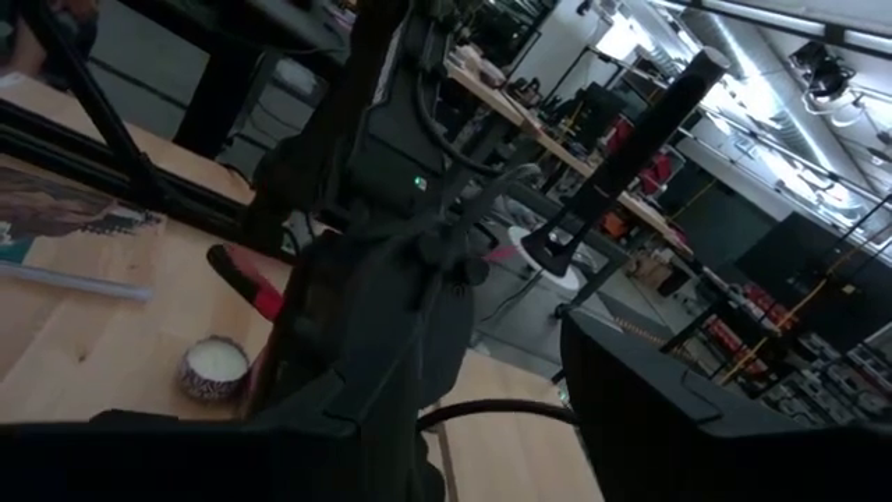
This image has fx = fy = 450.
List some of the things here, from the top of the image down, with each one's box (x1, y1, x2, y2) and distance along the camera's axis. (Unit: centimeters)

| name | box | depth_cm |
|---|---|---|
| wooden workbench | [446, 61, 693, 255] | 257.3 |
| wooden workbench | [0, 79, 602, 502] | 39.4 |
| black monitor | [736, 213, 892, 353] | 229.5 |

